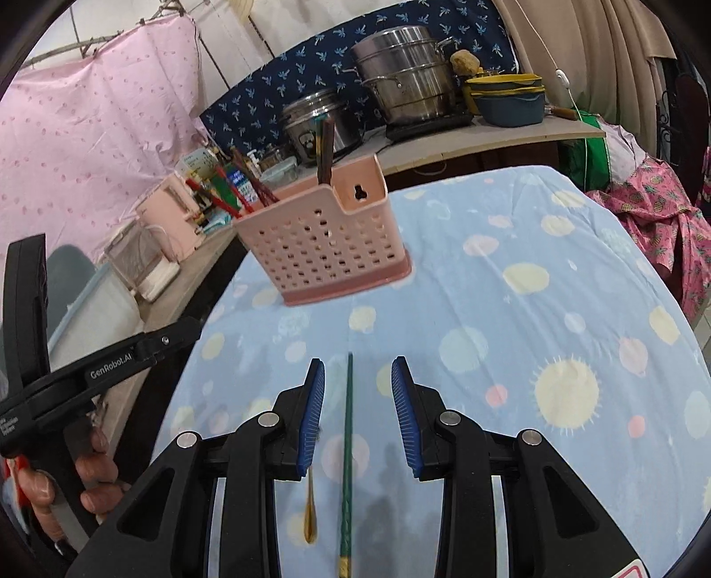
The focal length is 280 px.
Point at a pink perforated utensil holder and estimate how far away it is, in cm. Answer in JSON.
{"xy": [329, 253], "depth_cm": 32.0}
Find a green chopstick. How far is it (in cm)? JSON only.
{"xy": [347, 444], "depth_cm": 21.5}
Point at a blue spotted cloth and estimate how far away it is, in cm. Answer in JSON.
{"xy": [510, 311], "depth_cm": 24.1}
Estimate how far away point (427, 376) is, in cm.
23.4
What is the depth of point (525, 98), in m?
0.465
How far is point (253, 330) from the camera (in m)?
0.379
